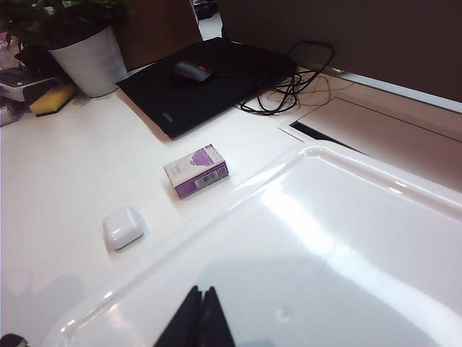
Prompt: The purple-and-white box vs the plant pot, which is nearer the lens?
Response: The purple-and-white box.

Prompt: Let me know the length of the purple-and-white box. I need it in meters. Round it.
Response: 0.07 m.

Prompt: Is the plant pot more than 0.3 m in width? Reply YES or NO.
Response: NO.

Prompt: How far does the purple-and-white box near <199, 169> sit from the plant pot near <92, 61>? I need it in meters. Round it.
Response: 0.52 m.

